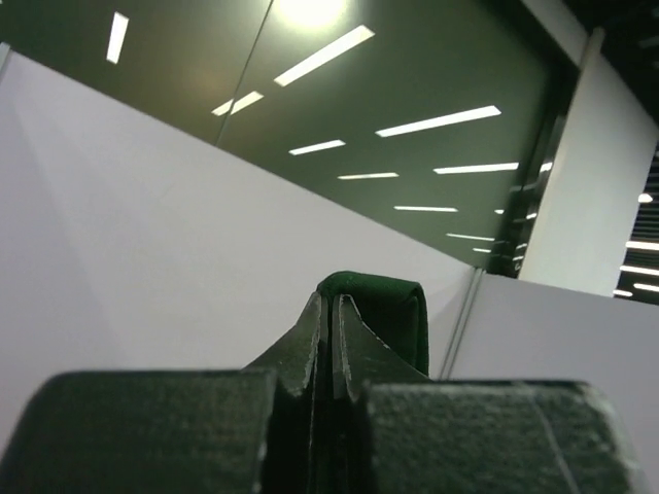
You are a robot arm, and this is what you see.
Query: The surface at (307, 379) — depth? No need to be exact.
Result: 7 cm.
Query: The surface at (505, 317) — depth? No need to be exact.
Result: 106 cm.
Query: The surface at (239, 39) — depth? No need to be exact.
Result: 155 cm.
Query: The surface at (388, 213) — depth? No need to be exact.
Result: 200 cm.
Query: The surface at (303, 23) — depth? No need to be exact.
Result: 166 cm.
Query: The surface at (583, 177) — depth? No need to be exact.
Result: 266 cm.
